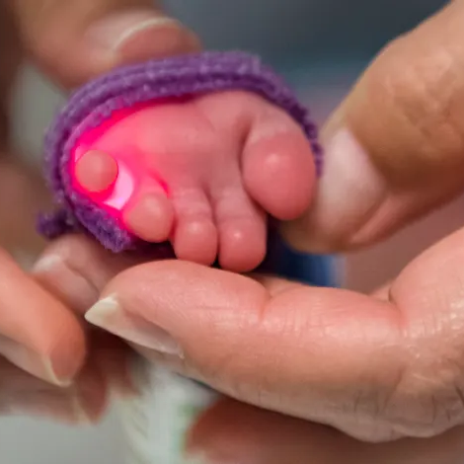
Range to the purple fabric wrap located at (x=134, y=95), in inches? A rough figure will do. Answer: The depth is 7 in.
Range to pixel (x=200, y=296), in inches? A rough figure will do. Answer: The depth is 7 in.
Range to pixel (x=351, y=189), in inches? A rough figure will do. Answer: The depth is 8 in.
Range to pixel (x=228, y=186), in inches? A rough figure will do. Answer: The depth is 7 in.
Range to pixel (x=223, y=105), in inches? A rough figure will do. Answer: The depth is 8 in.
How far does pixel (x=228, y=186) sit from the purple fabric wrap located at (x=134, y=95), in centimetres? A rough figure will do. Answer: Roughly 2 cm in a straight line.
